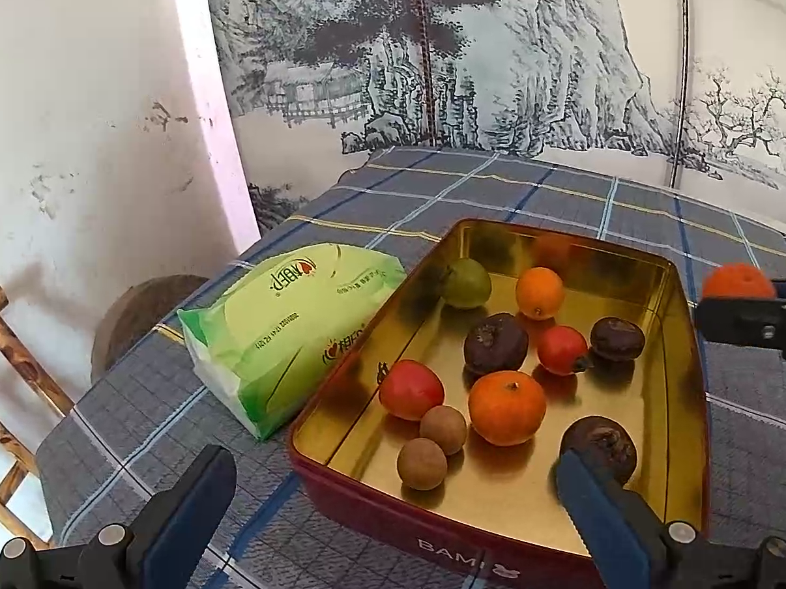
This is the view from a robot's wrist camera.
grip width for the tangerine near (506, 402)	39 mm
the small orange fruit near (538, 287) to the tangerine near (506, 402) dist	108 mm
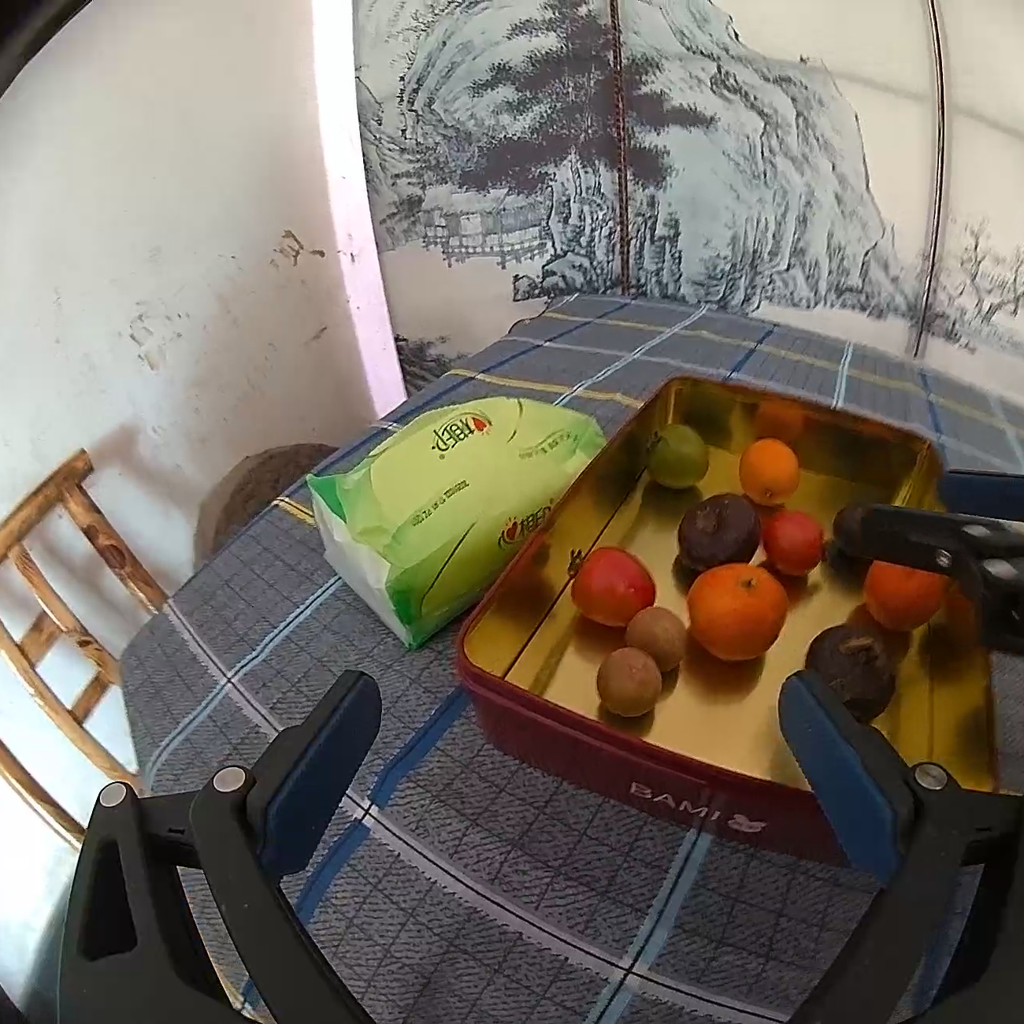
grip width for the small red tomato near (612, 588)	32 mm
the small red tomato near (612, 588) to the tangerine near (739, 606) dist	49 mm
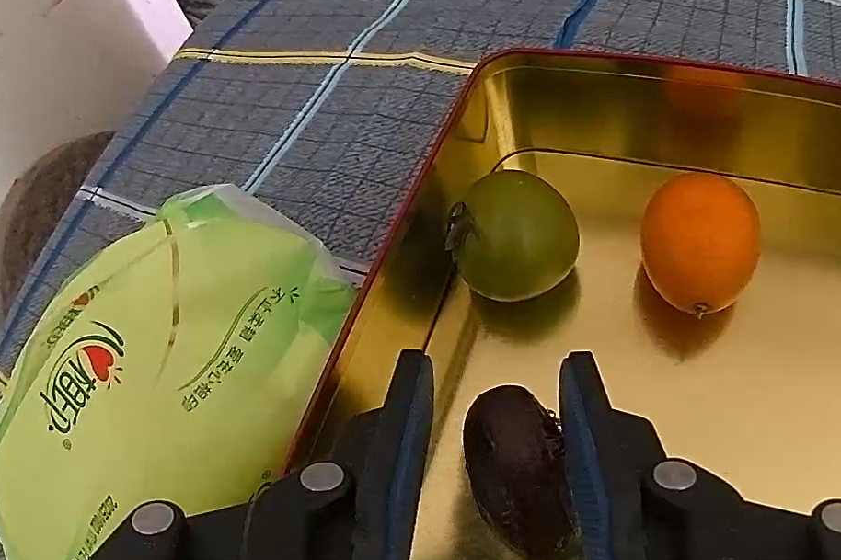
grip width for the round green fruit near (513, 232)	35 mm
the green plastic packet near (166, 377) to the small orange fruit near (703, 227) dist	137 mm
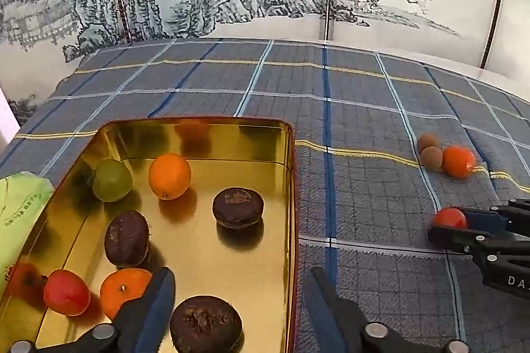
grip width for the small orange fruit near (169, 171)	35 mm
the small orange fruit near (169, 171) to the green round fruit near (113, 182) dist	51 mm
